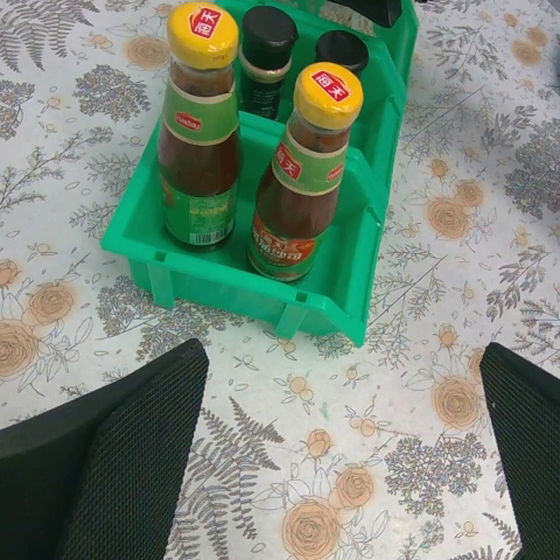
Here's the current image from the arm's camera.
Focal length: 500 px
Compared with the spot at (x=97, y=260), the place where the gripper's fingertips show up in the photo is lower.
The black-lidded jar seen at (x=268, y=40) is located 290 mm from the end effector's fingertips.
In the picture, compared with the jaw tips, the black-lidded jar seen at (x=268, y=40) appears higher.
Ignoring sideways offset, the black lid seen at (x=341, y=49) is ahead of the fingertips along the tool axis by 292 mm.
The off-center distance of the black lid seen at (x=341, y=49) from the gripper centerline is 7 mm to the left.
